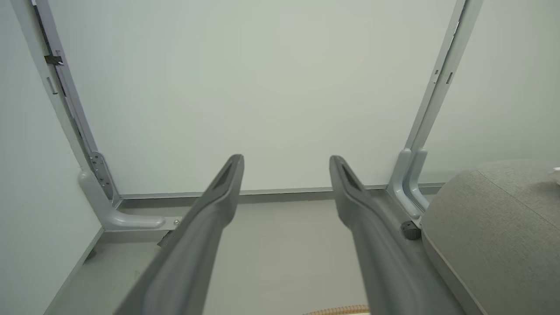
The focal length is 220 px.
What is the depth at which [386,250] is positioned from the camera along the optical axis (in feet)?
0.200

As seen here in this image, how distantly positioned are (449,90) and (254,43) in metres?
0.607

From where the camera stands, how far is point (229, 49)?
0.509m

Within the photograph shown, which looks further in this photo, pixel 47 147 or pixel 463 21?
pixel 463 21

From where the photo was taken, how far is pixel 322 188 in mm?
771

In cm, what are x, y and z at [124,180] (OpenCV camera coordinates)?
(-47.5, 9.1, 64.1)

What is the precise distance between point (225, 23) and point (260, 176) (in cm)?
44.2

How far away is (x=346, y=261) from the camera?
0.605 meters

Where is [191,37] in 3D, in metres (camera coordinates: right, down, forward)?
(-0.202, -0.258, 0.484)

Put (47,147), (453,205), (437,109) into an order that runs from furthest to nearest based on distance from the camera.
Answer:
(437,109)
(453,205)
(47,147)

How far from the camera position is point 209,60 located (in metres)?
0.514

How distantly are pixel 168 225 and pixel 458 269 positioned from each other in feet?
2.379

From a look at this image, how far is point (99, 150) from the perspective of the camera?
1.909ft

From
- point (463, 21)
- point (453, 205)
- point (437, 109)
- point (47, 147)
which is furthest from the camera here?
point (437, 109)

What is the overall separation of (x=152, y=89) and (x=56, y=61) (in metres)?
0.202

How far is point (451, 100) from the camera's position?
66.8cm

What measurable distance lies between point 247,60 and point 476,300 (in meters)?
0.728

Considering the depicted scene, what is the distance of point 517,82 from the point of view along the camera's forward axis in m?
0.663

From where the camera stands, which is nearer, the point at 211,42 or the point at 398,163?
the point at 211,42

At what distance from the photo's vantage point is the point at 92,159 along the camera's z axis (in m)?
0.584

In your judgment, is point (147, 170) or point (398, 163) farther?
point (398, 163)

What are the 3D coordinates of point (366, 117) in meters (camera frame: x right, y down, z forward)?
(0.263, -0.101, 0.653)
